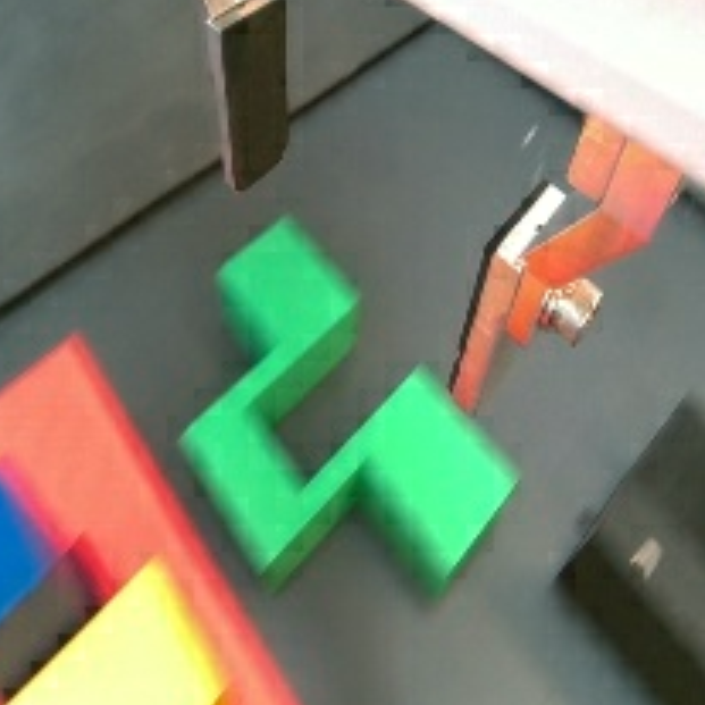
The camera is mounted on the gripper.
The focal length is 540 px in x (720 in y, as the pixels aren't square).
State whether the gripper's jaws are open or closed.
Open
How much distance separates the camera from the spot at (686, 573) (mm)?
248
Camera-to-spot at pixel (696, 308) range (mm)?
330
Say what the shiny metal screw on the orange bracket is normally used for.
It is normally used to fasten parts together.
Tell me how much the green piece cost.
The photo can't show what the green piece cost, so I can't tell.
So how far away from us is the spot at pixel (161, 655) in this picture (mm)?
145
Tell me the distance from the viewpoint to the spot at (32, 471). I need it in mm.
194
